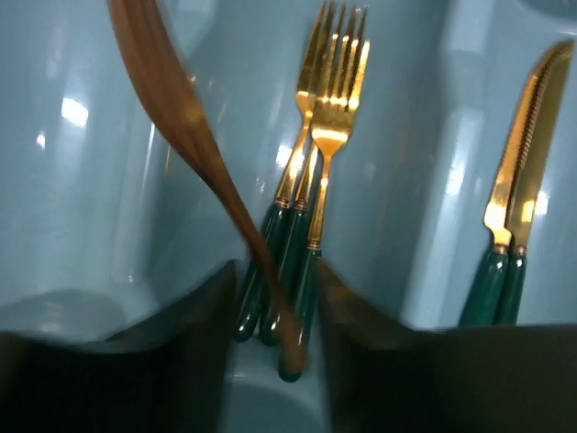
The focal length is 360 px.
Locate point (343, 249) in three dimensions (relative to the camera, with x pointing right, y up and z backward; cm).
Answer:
(3.1, -1.8, -20.3)

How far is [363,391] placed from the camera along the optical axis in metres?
0.054

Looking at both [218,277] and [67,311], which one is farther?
[67,311]

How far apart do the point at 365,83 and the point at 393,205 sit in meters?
0.067

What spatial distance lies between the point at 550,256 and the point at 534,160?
0.053 m

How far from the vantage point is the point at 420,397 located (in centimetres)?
3.9

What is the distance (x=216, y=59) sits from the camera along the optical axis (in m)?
0.184

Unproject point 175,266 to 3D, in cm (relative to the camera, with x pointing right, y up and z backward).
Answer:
(-6.7, -2.9, -21.3)

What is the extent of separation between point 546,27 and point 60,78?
27.0cm

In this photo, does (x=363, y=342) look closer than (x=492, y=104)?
Yes

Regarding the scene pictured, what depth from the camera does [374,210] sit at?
197 mm

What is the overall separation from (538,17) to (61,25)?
0.259 metres

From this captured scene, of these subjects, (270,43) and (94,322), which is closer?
(270,43)

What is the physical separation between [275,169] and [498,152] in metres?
0.122

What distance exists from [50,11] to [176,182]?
117 mm

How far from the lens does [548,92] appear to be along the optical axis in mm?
191

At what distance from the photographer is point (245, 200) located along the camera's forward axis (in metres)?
0.209

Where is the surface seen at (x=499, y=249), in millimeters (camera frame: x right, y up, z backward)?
(115, -18, -196)

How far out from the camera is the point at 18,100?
20.0 centimetres

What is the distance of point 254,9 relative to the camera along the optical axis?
0.615 feet

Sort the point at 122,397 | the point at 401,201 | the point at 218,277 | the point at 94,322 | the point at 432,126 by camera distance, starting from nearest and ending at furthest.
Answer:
the point at 122,397 < the point at 218,277 < the point at 432,126 < the point at 401,201 < the point at 94,322

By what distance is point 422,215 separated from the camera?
0.139 metres

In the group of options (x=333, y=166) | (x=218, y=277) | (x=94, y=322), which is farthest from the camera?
(x=94, y=322)
